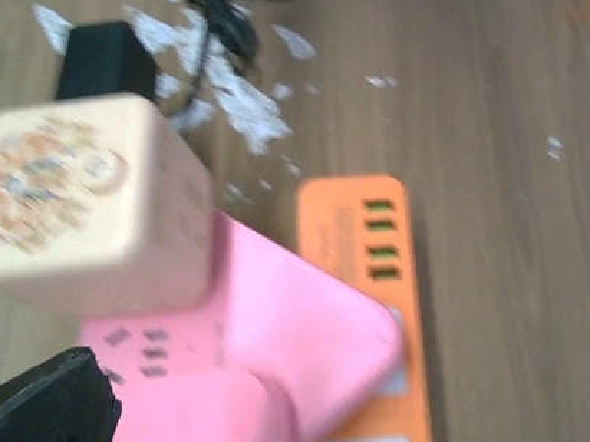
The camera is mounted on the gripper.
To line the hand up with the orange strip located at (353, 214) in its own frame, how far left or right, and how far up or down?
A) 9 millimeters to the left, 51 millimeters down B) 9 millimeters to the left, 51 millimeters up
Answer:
A
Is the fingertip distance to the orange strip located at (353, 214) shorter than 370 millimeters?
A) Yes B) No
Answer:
A
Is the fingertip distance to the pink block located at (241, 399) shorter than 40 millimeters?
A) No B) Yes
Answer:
A
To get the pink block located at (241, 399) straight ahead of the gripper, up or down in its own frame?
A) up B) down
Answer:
B
